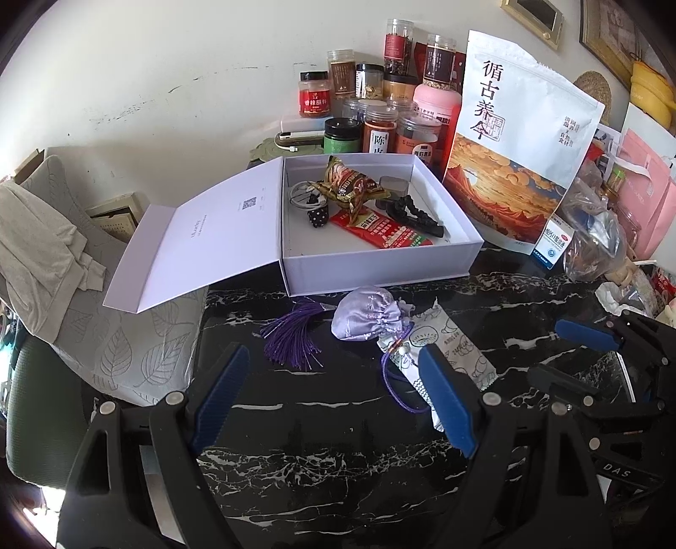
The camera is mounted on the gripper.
How far is the point at x=138, y=298 located from the point at x=140, y=311?
[1] 2.4 cm
[2] 1.2 cm
=> 1
The point at x=129, y=342 or the point at x=140, y=311: which one is nearer the camera?
[1] the point at x=140, y=311
[2] the point at x=129, y=342
=> 1
Would you say the point at x=138, y=298 sits under 16 cm away from the camera?
[1] No
[2] Yes
=> 1
Which is further into the scene, the point at x=439, y=191 or the point at x=261, y=76?
[1] the point at x=261, y=76
[2] the point at x=439, y=191
=> 1
How far is the point at x=400, y=272 from where the picture was taken?
[1] 27.9 cm
[2] 49.7 cm
[3] 157.7 cm
[4] 88.5 cm
=> 1
I need to know if the point at x=162, y=385 is closer than 80 cm to the camera.
[1] No
[2] Yes
=> 2
I need the actual distance from the point at x=400, y=272 to the point at x=439, y=191, not the on-screen one.
[1] 3.2 cm
[2] 9.3 cm
[3] 15.9 cm
[4] 5.5 cm
=> 3
